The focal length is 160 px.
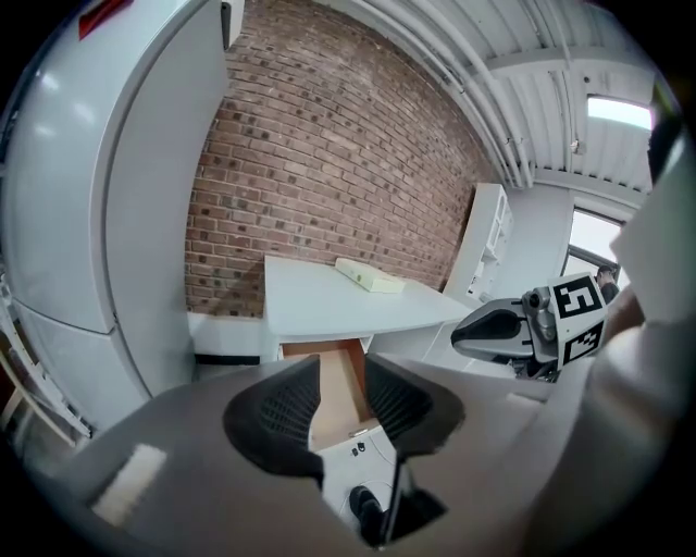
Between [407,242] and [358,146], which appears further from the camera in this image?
[407,242]

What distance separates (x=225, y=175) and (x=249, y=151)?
0.158 metres

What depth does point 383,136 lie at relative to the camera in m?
0.836

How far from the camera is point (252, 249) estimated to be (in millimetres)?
774

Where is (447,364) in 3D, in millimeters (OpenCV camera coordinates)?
(1118, 972, 1474)

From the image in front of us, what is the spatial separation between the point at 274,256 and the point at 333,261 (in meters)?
0.351

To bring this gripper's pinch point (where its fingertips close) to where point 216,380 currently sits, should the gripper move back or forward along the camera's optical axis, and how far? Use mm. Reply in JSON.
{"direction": "back", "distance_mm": 58}

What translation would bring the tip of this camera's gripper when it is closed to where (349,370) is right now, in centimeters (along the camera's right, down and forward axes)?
(1.3, 30.8, 46.1)

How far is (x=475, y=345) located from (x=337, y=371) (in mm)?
509

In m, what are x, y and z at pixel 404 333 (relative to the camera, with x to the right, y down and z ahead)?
(0.394, 0.383, 1.010)

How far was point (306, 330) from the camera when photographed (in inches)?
13.63

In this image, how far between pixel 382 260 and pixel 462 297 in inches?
41.66

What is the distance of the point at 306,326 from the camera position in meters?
0.358

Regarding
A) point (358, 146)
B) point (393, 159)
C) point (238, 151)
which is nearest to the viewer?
point (238, 151)

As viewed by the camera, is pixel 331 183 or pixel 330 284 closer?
pixel 330 284

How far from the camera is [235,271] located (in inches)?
30.27

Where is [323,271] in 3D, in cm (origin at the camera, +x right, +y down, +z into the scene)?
(-10.5, -2.0, 82.9)

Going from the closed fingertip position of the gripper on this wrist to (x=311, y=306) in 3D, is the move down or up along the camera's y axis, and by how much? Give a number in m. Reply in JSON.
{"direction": "down", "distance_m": 0.034}

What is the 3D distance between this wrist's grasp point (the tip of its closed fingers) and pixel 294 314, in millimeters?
308

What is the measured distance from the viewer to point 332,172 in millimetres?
806

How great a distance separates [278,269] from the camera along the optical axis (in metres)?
0.669

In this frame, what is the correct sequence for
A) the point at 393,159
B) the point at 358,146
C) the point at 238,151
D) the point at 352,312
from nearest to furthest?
1. the point at 352,312
2. the point at 238,151
3. the point at 358,146
4. the point at 393,159

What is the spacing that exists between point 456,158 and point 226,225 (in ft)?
6.284

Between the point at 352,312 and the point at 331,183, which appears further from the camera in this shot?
the point at 331,183

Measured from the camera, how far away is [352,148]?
796 millimetres

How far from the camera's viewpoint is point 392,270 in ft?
4.165

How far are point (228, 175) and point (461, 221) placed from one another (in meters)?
2.047
